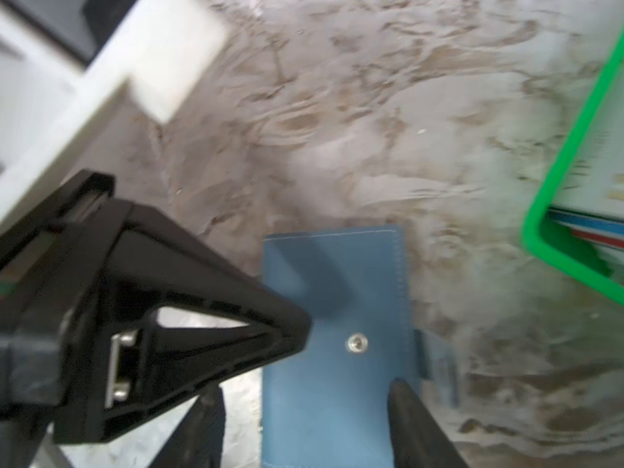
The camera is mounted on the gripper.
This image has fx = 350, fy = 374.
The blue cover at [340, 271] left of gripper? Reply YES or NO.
NO
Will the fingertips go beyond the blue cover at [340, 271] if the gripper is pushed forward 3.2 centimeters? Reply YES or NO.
NO
